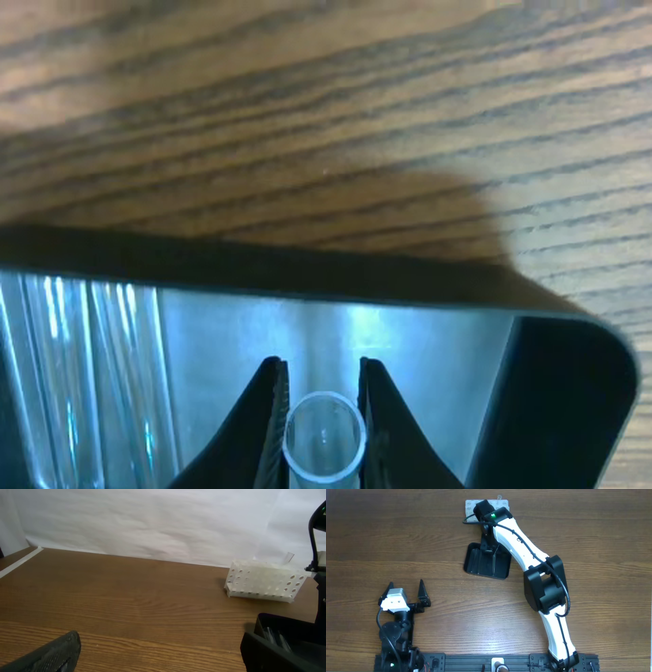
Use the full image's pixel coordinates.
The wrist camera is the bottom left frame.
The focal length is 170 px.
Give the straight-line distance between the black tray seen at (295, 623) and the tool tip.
364 millimetres.
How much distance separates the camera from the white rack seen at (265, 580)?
436 millimetres.
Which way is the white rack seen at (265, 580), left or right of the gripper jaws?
Right.
